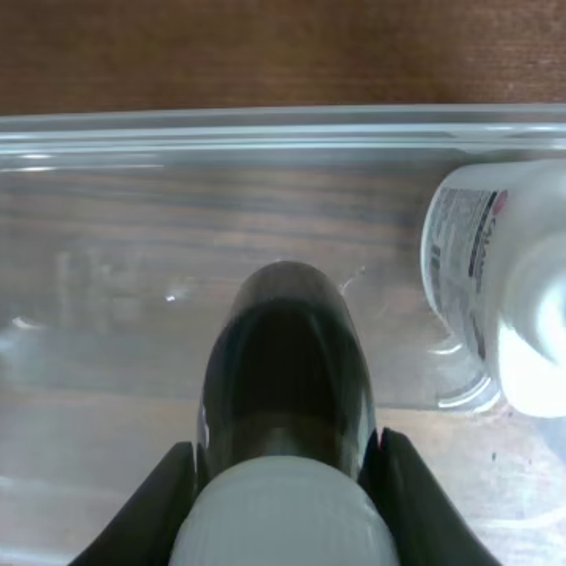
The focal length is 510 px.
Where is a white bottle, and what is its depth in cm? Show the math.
Location: (524, 217)
Opposite edges: (487, 372), (557, 158)
Apparent span = sqrt((557 - 487)^2 + (372 - 158)^2) = 225 px
Real span ≈ 5.6 cm
Distance = focal length * real span / apparent span = 510 * 5.6 / 225 = 12.7 cm
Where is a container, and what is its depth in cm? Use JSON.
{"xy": [10, 258], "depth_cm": 24.9}
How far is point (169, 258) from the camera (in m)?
0.237
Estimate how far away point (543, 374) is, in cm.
12.1
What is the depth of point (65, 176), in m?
0.236
